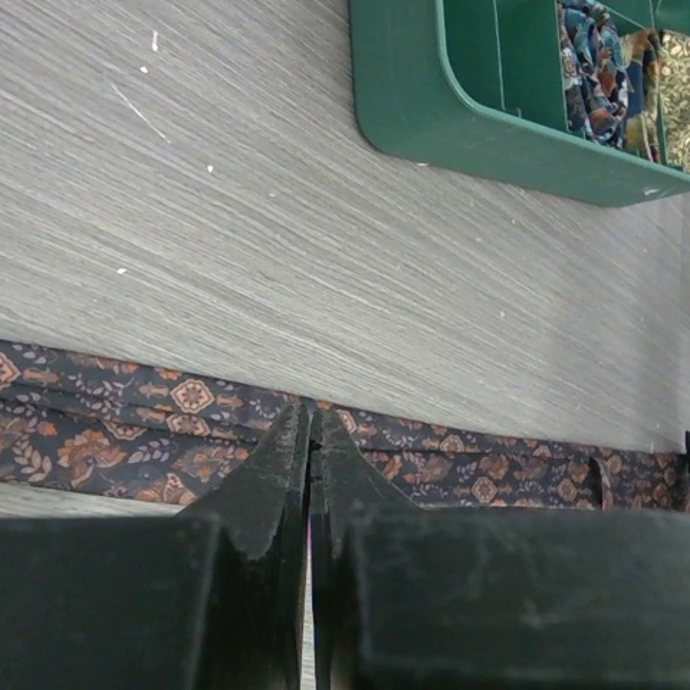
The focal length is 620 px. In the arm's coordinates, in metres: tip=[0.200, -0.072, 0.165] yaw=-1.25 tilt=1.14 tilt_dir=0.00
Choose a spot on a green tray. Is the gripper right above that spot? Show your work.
Green tray: pixel (421, 58)
Spot straight below the gripper: (115, 436)
Offset right in the image ≈ 0.120 m
Offset up in the image ≈ 0.187 m
Image right, in the arm's axes = (cos(yaw), sin(yaw)) = (cos(-1.25), sin(-1.25)) = (0.315, -0.949)
Image up, in the arm's axes = (-sin(yaw), cos(yaw)) = (0.949, 0.315)
Move = offset right × image right + offset up × image up = 0.120 × (0.315, -0.949) + 0.187 × (0.949, 0.315) = (0.215, -0.055) m
Target = tip + move = (0.200, -0.072) + (0.215, -0.055) = (0.415, -0.127) m
Length of the move = √(0.215² + (-0.055)²) = 0.222 m
Lined up (within 0.02 m)? 0.222 ≥ 0.02, so no
